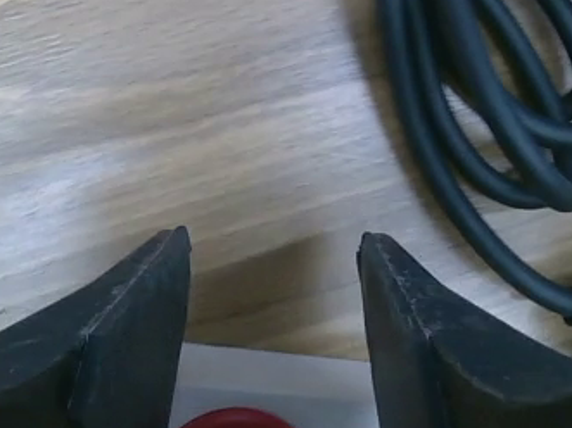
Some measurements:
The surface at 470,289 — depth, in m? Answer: Around 0.178 metres.
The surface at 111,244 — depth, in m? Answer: Around 0.163 metres.
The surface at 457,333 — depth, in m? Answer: Around 0.088 metres.
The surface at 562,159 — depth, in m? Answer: Around 0.162 metres.
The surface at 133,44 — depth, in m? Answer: Around 0.160 metres.
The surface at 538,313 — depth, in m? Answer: Around 0.181 metres.
